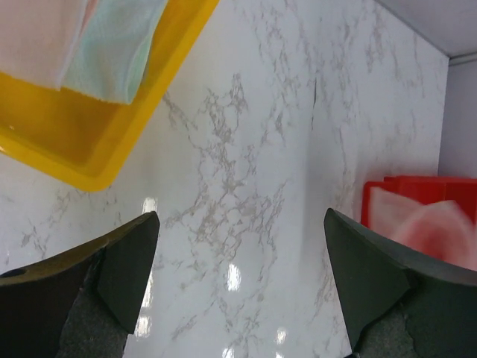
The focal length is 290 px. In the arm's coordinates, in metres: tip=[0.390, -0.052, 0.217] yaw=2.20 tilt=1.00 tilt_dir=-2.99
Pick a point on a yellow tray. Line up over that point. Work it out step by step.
Yellow tray: pixel (78, 138)
Where the gripper would land: (133, 193)
Error right in the picture ≈ -0.052 m
Error up in the picture ≈ 0.056 m
Picture right, in the arm's axes = (cos(yaw), sin(yaw)) = (cos(2.20), sin(2.20)) = (-0.589, 0.808)
Picture up, in the arm's axes = (-sin(yaw), cos(yaw)) = (-0.808, -0.589)
Move = error right * picture right + error up * picture up = -0.052 * (-0.589, 0.808) + 0.056 * (-0.808, -0.589) = (-0.015, -0.075) m
New position = tip + move = (0.390, -0.052) + (-0.015, -0.075) = (0.375, -0.127) m
Distance to move = sqrt((-0.015)^2 + (-0.075)^2) = 0.076 m
Lined up to begin with (within 0.02 m)? 0.076 >= 0.02, so no
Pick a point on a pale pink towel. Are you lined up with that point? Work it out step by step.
Pale pink towel: pixel (40, 30)
Where the gripper would land: (133, 193)
Error right in the picture ≈ -0.080 m
Error up in the picture ≈ 0.124 m
Picture right, in the arm's axes = (cos(yaw), sin(yaw)) = (cos(2.20), sin(2.20)) = (-0.589, 0.808)
Picture up, in the arm's axes = (-sin(yaw), cos(yaw)) = (-0.808, -0.589)
Move = error right * picture right + error up * picture up = -0.080 * (-0.589, 0.808) + 0.124 * (-0.808, -0.589) = (-0.053, -0.138) m
New position = tip + move = (0.390, -0.052) + (-0.053, -0.138) = (0.337, -0.190) m
Distance to move = sqrt((-0.053)^2 + (-0.138)^2) = 0.148 m
Lined up (within 0.02 m)? 0.148 >= 0.02, so no
